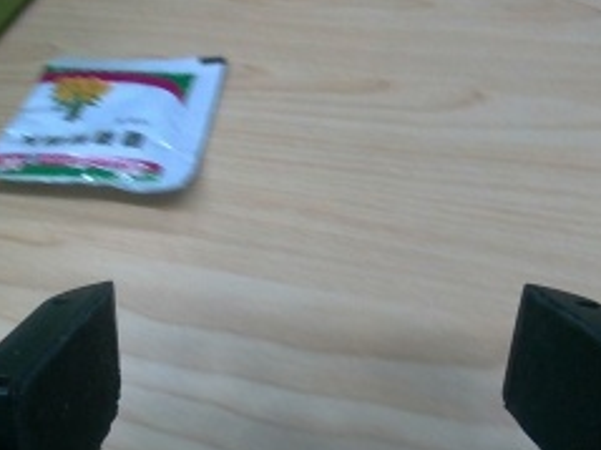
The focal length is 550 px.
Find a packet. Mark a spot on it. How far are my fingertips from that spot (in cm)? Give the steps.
Where the fingertips would meet: pixel (301, 325), depth ≈ 11.2 cm
Packet: pixel (109, 126), depth ≈ 18.0 cm
Ahead = object depth - fingertip depth = 18.0 - 11.2 = 6.8 cm
Right of the fingertips ≈ -5.8 cm
Down from the fingertips ≈ -6.2 cm
Distance = √(ahead² + right² + down²) = √(6.8² + (-5.8)² + (-6.2)²) = 10.9 cm
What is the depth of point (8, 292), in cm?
15.6
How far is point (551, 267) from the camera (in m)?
0.15
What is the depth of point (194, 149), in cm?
18.0
